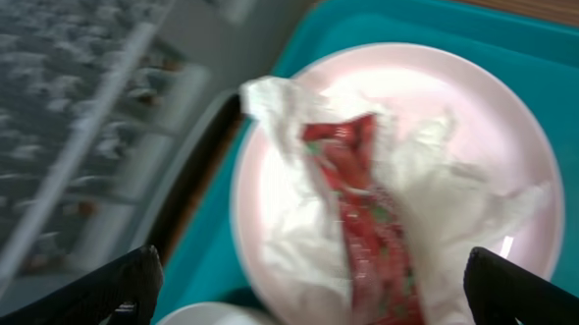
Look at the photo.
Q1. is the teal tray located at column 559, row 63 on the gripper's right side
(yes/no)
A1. yes

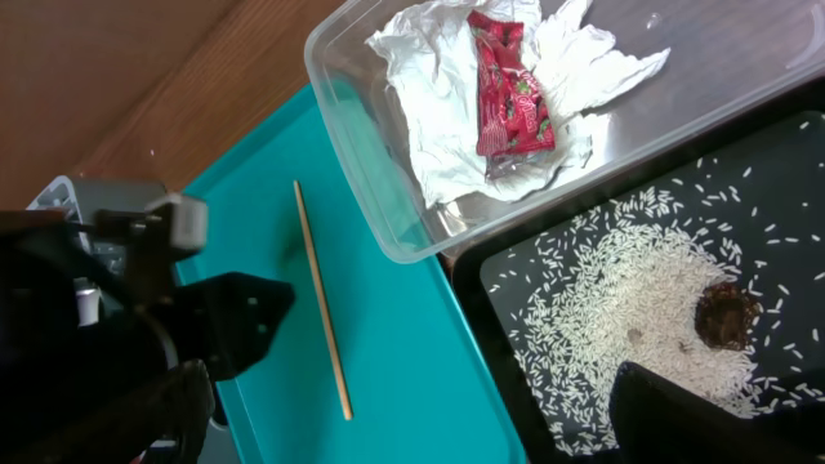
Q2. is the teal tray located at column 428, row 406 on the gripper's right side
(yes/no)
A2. yes

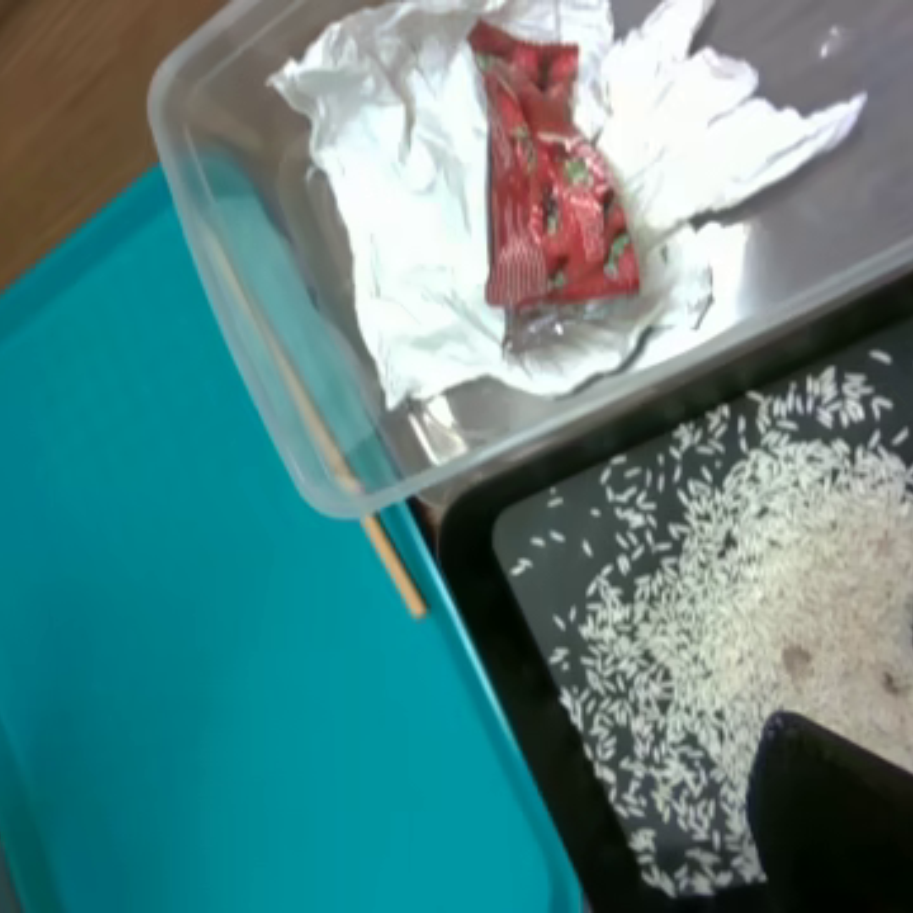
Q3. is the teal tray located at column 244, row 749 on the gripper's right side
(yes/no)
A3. no

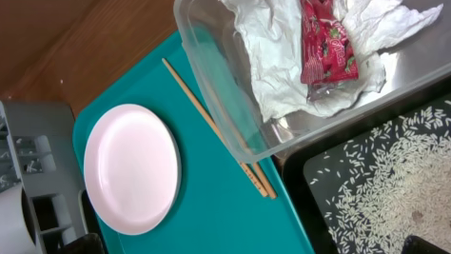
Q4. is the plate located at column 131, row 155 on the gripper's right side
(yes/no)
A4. no

